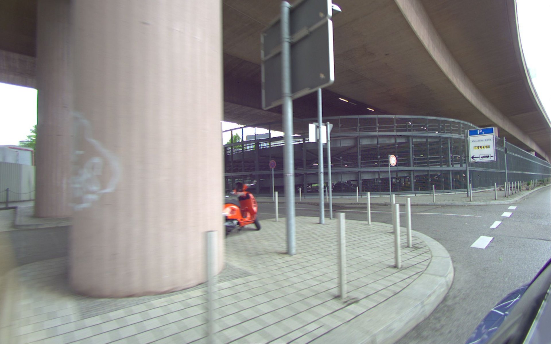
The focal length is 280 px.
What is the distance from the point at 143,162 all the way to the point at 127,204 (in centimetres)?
49

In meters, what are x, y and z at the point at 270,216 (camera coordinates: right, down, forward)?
(-0.05, 1.72, 10.61)

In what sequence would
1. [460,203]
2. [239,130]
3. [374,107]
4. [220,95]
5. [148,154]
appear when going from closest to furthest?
[148,154] < [220,95] < [460,203] < [239,130] < [374,107]

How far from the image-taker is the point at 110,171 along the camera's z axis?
322cm

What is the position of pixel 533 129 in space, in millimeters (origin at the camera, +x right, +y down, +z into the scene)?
(54226, -7819, 59126)

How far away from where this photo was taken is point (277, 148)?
23281 mm

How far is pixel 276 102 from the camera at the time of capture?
5.58 metres

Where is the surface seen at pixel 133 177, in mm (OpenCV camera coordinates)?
(-1569, 93, 3222)

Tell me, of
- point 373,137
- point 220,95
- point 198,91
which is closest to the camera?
point 198,91

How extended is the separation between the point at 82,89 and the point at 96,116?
0.42 meters

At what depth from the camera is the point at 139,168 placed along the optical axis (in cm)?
324

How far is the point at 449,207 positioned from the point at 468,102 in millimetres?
21697

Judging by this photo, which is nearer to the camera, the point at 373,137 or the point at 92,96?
the point at 92,96

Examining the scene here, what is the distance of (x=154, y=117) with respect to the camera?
3321mm

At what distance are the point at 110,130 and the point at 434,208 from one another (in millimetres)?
13230

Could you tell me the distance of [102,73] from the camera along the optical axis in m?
3.30

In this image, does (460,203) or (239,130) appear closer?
(460,203)

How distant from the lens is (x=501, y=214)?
10319 millimetres

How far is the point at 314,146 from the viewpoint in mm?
22300

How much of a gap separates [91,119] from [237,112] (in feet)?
94.1

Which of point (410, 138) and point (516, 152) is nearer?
point (410, 138)

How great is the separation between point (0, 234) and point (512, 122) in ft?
201

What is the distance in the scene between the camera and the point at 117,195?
3207 millimetres
